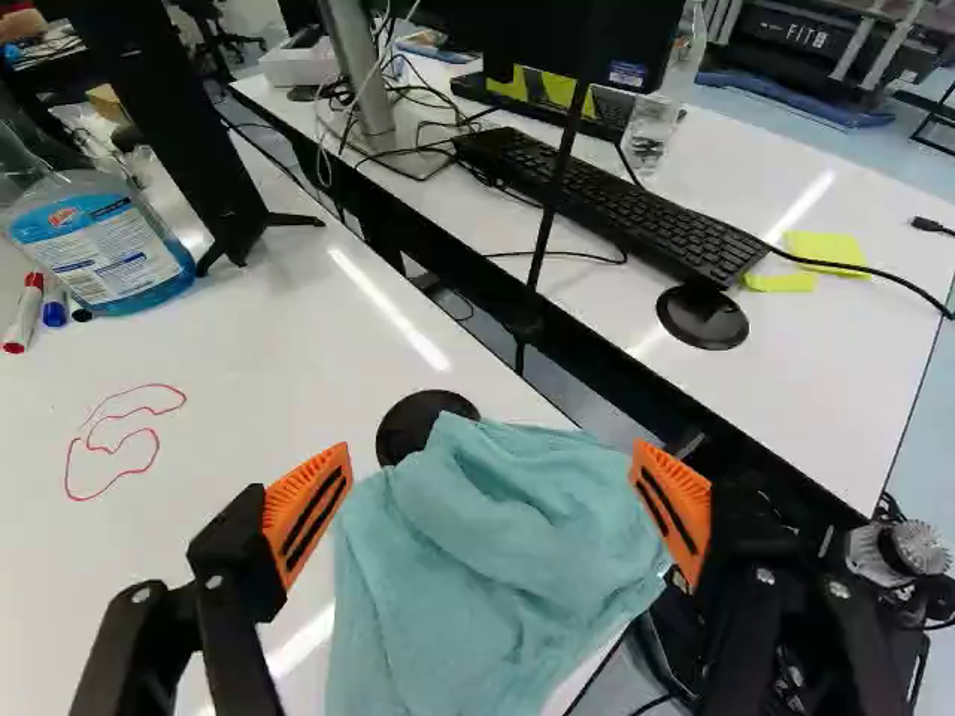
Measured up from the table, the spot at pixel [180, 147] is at 15 centimeters.
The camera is 27 centimeters above the table.
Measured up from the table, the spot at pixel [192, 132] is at 15 centimeters.
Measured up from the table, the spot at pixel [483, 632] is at 3 centimeters.
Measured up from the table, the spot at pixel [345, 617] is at 2 centimeters.
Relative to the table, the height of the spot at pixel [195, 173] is 12 centimeters.
